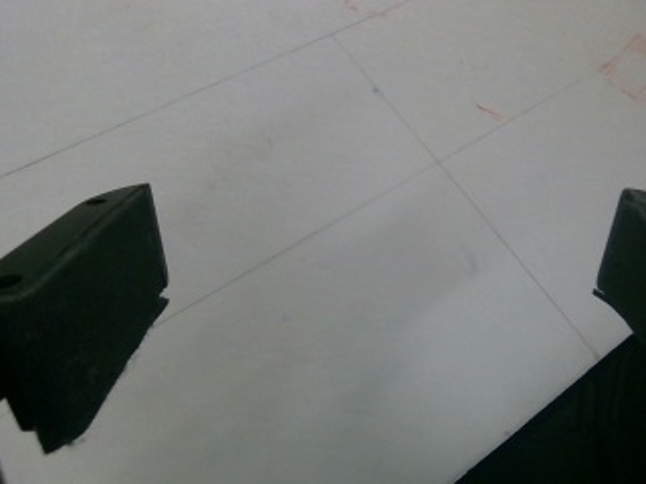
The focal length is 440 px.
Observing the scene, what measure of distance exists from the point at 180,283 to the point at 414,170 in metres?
0.113

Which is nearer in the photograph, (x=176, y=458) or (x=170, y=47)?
(x=176, y=458)

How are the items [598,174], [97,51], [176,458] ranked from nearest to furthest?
[176,458] → [598,174] → [97,51]

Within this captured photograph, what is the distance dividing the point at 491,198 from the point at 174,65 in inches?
6.56

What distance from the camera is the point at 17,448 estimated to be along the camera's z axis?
0.509 feet

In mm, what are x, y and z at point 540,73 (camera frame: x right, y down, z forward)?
(115, -89, 223)

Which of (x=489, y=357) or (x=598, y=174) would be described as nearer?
(x=489, y=357)

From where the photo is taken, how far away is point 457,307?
17.6 centimetres

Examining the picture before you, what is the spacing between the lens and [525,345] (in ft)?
0.559

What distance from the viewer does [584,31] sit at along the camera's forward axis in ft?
0.772

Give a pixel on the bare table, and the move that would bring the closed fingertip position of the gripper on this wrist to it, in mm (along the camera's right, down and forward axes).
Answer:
[352, 263], offset (0, 13, 76)

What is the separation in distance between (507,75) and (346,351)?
16.6cm

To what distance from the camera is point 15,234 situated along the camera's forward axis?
0.187m

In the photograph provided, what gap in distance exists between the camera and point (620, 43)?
232mm

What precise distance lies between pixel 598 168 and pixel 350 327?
0.144 metres

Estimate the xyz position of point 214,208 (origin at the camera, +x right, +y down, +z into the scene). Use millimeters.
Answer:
(-46, -14, 192)

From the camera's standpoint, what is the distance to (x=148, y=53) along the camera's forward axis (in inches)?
8.86

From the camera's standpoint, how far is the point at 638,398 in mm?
160
